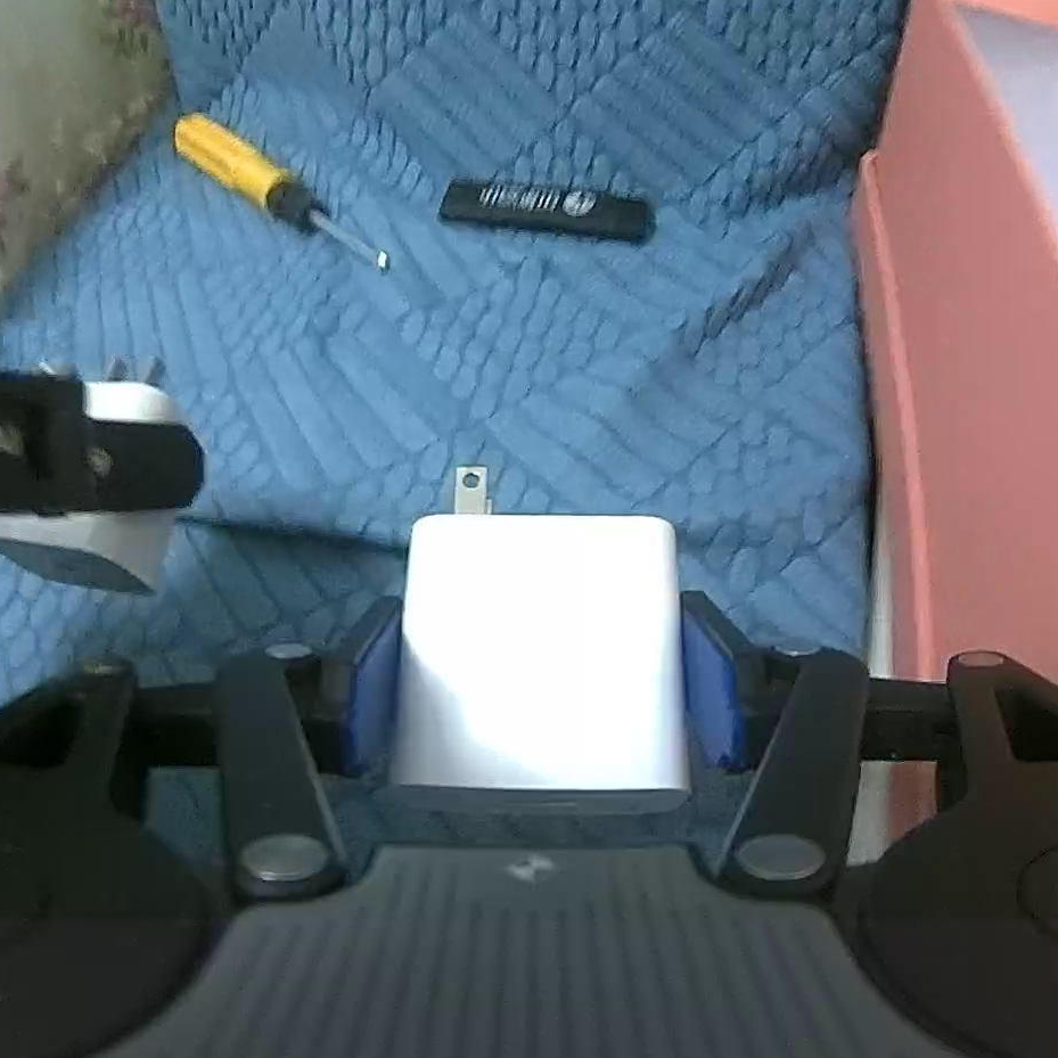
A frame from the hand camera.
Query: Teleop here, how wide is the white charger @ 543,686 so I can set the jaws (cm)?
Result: About 4.1 cm.
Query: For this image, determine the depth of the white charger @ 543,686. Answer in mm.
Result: Approximately 115 mm.
